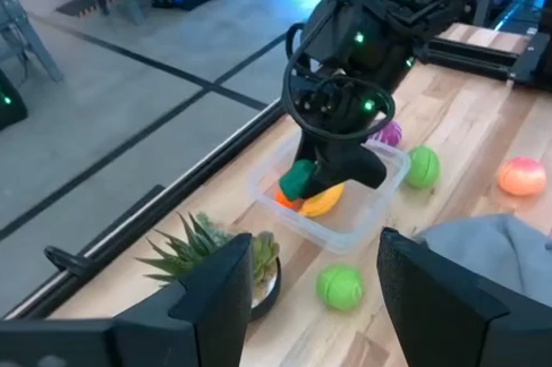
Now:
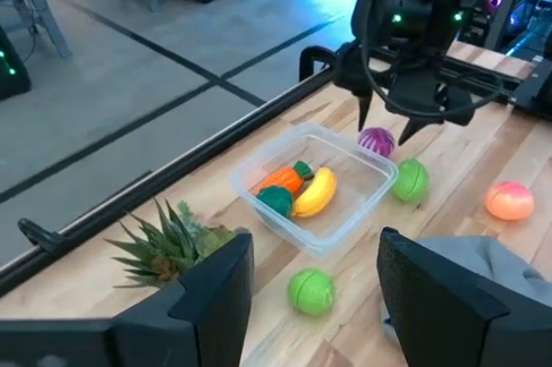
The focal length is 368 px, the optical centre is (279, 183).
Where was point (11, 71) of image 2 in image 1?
[7, 101]
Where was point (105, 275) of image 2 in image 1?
[138, 293]
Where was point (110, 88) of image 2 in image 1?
[106, 106]
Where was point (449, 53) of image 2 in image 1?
[442, 36]
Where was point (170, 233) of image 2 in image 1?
[197, 245]
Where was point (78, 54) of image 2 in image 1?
[70, 76]
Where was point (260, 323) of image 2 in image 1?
[293, 321]
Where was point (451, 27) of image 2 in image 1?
moved
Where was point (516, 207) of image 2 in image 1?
[529, 182]
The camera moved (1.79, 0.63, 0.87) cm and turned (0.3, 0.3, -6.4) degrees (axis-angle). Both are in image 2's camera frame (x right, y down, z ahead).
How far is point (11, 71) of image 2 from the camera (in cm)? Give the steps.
Match in image 1: (7, 101)
Lens distortion: small
Corrected for the turn = (7, 101) rotated by (-0.3, -0.3, 6.4) degrees = (15, 73)
Disparity in x = 15 − 11 = 4 px, too small to triangulate
Estimated depth ≈ 224.8 cm
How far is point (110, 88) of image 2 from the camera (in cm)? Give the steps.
Match in image 1: (106, 106)
Lens distortion: small
Corrected for the turn = (106, 106) rotated by (-0.3, -0.3, 6.4) degrees = (113, 89)
Disparity in x = 113 − 110 = 3 px, too small to triangulate
Estimated depth ≈ 235.6 cm
